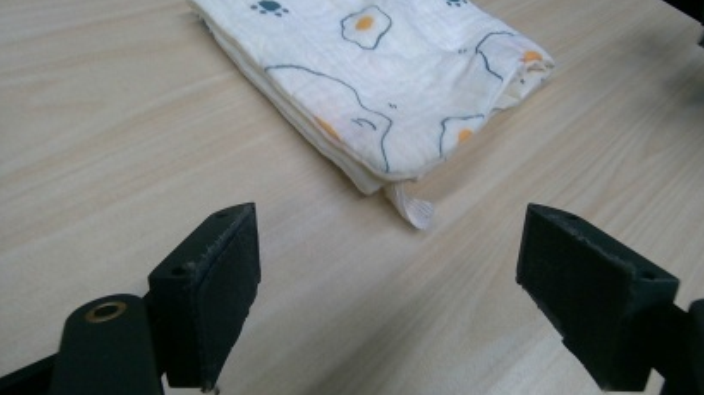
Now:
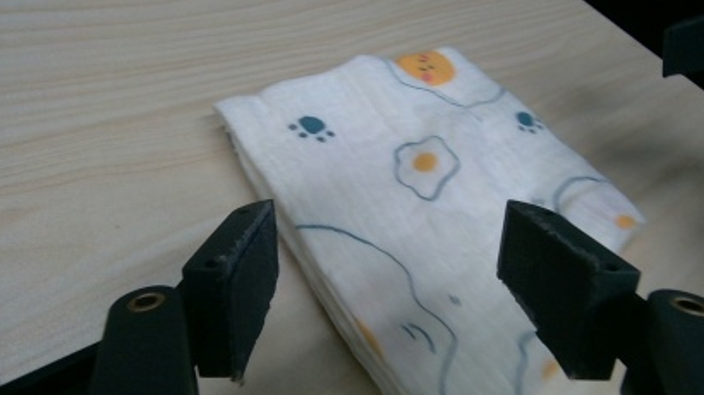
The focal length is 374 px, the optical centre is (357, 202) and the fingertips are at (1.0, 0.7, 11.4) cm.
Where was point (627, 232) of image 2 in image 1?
[534, 67]
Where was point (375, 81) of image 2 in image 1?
out of view
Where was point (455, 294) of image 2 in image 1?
[394, 102]
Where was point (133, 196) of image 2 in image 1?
[133, 70]
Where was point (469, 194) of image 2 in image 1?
[403, 44]
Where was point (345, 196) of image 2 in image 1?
[301, 47]
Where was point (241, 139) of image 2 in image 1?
[213, 18]
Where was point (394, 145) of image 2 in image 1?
[339, 17]
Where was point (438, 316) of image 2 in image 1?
[379, 112]
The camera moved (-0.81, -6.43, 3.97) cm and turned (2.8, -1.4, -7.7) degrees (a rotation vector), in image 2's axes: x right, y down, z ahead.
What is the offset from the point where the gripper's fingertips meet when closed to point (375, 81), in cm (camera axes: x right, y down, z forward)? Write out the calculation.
In image 1: out of view, so can't triangulate
Depth ≈ 18.0 cm
Right of the camera = (x - centre x) * depth / focal length = (375 - 357) * 18.0 / 374 = 0.9 cm
Down from the camera = (y - centre y) * depth / focal length = (81 - 202) * 18.0 / 374 = -5.8 cm
Offset = (right, down, depth) - fingertips = (0.9, -5.8, 18.0) - (1.0, 0.7, 11.4) = (-0.1, -6.5, 6.6) cm
Would the fingertips close on that exact spot? no
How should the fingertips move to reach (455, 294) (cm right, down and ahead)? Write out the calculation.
In image 1: (394, 102)
Lens distortion: small
Without the rotation = (394, 102) rotated by (-2.8, 1.4, 7.7) degrees = (415, 127)
Disparity in y = 127 - 294 = -167 px
Pixels from centre = 127 - 202 = -75 px
Depth = (focal length * move down - pixels from centre * move ahead) / disparity = (374 * (-6.43) - (-75) * 3.97) / (-167) = (-2404.82 - (-297.75)) / (-167) = -2107.07 / (-167) = 12.6 cm
Right of the camera = (x - centre x) * depth / focal length = (455 - 357) * 12.6 / 374 = 3.3 cm
Down from the camera = (y - centre y) * depth / focal length = (294 - 202) * 12.6 / 374 = 3.1 cm
Offset = (right, down, depth) - fingertips = (3.3, 3.1, 12.6) - (1.0, 0.7, 11.4) = (2.3, 2.4, 1.2) cm
Would the fingertips close on that exact spot? no
